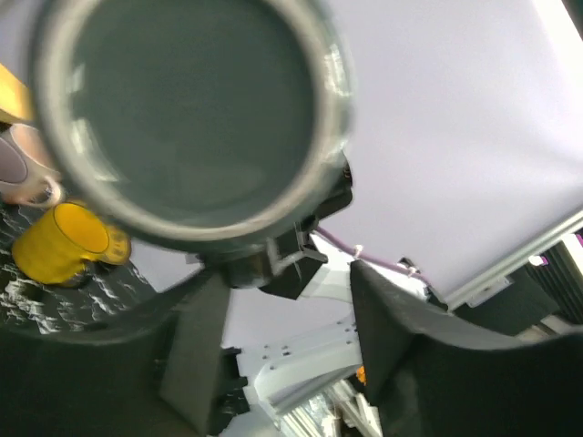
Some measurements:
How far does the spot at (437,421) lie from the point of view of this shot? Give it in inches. Estimated at 2.7 in.
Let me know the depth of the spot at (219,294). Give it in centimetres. Roughly 13.4 cm from the viewpoint.
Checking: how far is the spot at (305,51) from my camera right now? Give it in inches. Roughly 3.5 in.
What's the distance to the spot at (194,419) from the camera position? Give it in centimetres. 10.2 cm or so.
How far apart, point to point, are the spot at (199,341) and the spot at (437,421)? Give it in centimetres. Straight line: 6.6 cm.
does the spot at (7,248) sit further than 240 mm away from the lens Yes.
